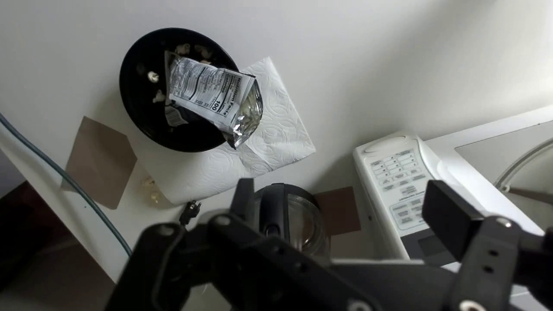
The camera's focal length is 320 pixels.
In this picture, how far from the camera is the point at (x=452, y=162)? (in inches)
18.1 inches.
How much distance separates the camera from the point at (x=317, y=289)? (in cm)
7.4 centimeters.
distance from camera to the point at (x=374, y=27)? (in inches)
18.3 inches.
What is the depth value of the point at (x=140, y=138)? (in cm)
55.2 centimeters.
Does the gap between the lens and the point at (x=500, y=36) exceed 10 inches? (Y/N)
Y.
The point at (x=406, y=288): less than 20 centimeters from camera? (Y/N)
Y.
